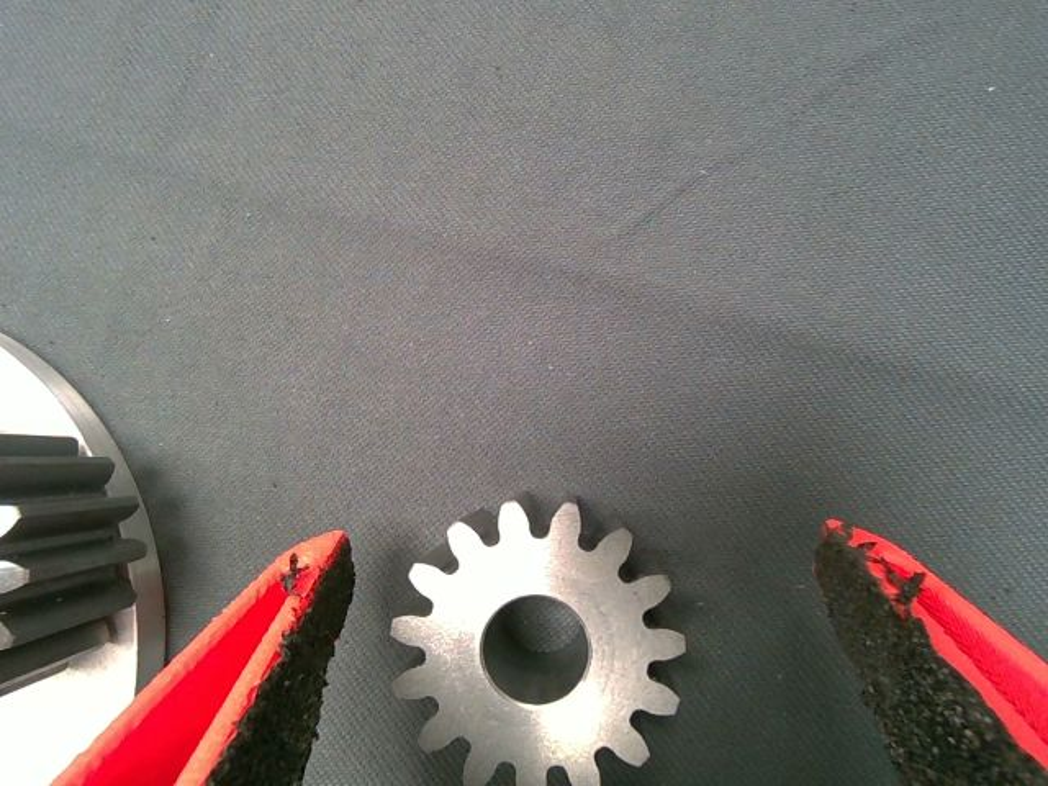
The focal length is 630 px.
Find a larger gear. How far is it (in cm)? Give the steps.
Position in the image: (562, 732)
Edge pixels: (406, 644), (683, 644)
Size in pixels = 683 - 406 = 277 px
Actual size ≈ 4.1 cm
Distance from the camera = focal length · actual size / size in pixels = 630 · 4.1 / 277 = 9.3 cm
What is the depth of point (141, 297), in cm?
12.8
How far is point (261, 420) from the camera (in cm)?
12.4
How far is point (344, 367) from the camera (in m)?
0.12
